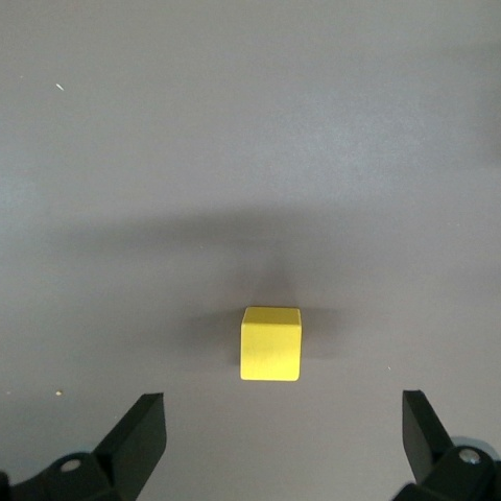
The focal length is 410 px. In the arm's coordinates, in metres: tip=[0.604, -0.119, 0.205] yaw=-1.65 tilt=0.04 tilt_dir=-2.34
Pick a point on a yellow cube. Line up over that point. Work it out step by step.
Yellow cube: at (269, 329)
Where the gripper would land: (288, 284)
Gap right in the image ≈ -0.016 m
Gap up in the image ≈ -0.028 m
Image right, in the arm's axes = (cos(yaw), sin(yaw)) = (cos(-1.65), sin(-1.65)) = (-0.079, -0.997)
Image up, in the arm's axes = (-sin(yaw), cos(yaw)) = (0.997, -0.079)
Move = gap right × image right + gap up × image up = -0.016 × (-0.079, -0.997) + (-0.028) × (0.997, -0.079) = (-0.027, 0.018) m
Target = tip + move = (0.604, -0.119) + (-0.027, 0.018) = (0.577, -0.101) m
Distance to move = √((-0.027)² + 0.018²) = 0.032 m
Lined up already (within 0.02 m)? 0.032 ≥ 0.02, so no
